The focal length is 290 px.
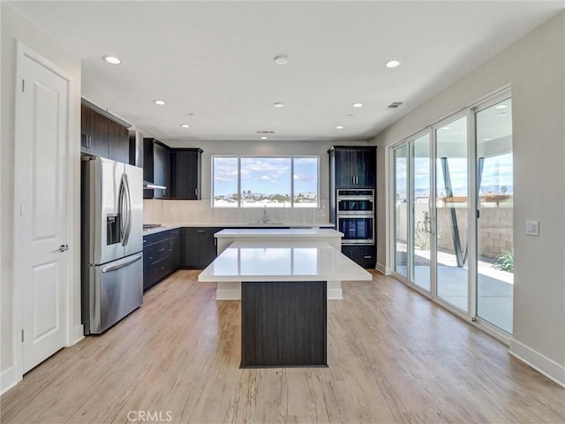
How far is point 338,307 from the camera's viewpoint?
367cm

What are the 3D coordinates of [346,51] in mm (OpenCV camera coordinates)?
(585, -1464, 2668)

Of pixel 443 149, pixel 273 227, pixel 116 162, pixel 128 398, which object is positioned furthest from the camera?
pixel 273 227

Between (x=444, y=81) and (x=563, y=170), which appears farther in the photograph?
(x=444, y=81)

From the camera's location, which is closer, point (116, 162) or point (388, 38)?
point (388, 38)

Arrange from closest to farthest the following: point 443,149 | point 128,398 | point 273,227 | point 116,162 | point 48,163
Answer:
point 128,398
point 48,163
point 116,162
point 443,149
point 273,227

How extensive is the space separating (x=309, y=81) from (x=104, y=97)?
2644 millimetres

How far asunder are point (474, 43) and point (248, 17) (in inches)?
77.1

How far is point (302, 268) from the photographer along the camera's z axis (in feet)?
6.84

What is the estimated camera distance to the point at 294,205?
21.3 ft

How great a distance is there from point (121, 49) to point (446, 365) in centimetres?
385

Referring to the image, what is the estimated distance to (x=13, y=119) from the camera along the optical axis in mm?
2084

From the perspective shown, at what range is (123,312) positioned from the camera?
10.6ft

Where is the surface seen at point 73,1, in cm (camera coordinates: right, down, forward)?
(-145, -146, 203)

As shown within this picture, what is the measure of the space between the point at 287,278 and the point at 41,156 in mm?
2192

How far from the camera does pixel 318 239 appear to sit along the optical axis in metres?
4.12

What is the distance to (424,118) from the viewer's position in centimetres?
406

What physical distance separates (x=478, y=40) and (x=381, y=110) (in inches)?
73.8

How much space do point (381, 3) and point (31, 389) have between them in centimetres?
362

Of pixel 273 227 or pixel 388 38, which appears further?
pixel 273 227

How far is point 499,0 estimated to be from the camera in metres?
2.02

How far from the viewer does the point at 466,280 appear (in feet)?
10.9

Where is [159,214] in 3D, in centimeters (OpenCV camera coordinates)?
(-262, 5, 621)
